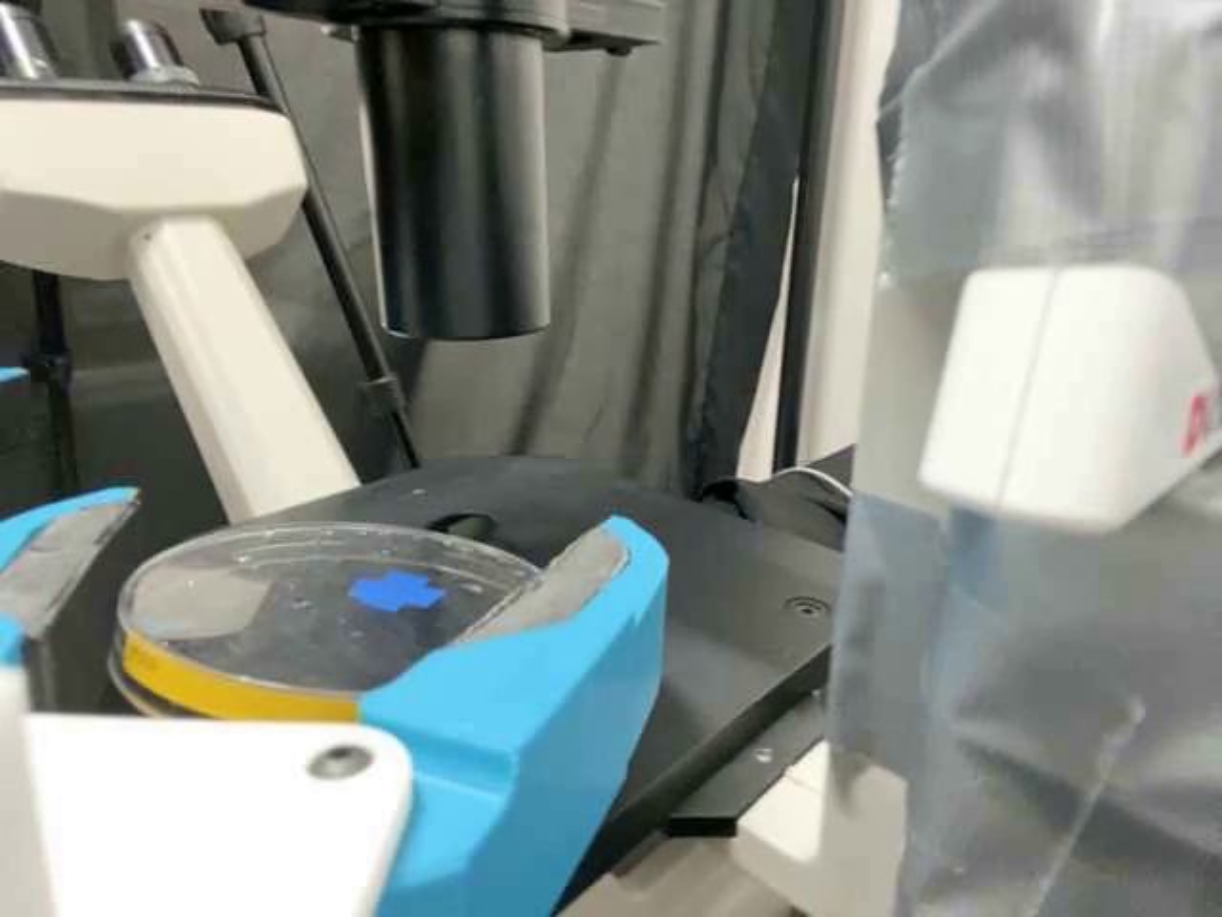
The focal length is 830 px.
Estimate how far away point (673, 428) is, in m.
1.067
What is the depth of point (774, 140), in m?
0.911
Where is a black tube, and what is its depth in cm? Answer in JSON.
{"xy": [816, 106], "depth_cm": 86.4}
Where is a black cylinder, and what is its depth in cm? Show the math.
Location: (451, 94)
Edges: (372, 185), (544, 180)
Span in the image = sqrt((544 - 372)**2 + (185 - 180)**2) = 172 px
Physical span ~ 4.2 cm
Depth = focal length * physical span / span in the image = 830 * 4.2 / 172 = 20.3 cm
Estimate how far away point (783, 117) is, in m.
0.897
